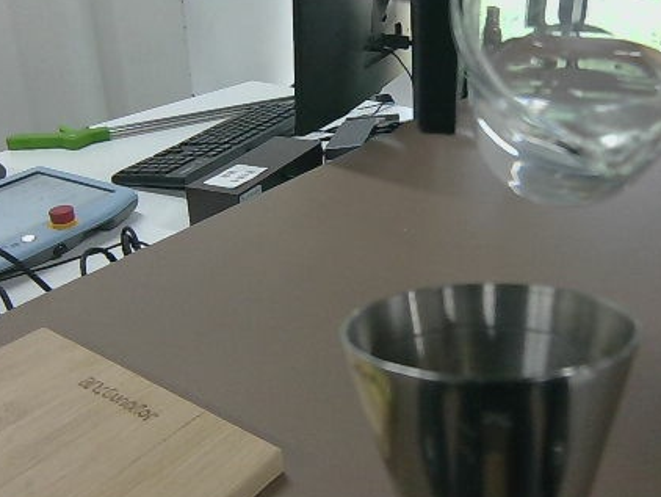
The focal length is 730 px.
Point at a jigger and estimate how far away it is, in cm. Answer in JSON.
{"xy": [489, 383], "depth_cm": 10.0}
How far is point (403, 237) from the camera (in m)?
0.722
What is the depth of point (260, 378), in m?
0.512
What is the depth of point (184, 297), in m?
0.612
